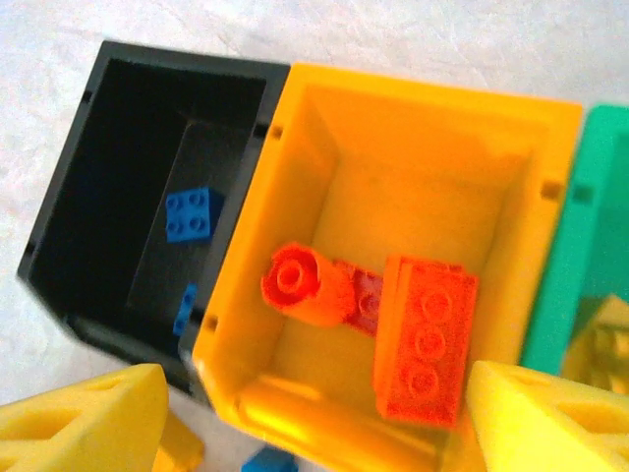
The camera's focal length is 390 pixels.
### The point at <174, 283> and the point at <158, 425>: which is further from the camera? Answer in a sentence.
I'd go with the point at <174, 283>.

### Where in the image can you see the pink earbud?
No pink earbud in view, so I can't say.

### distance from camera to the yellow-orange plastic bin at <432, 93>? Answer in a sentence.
It's 15.7 centimetres away.

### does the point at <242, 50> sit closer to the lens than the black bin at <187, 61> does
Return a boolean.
False

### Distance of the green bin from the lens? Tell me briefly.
Close to 13.3 centimetres.

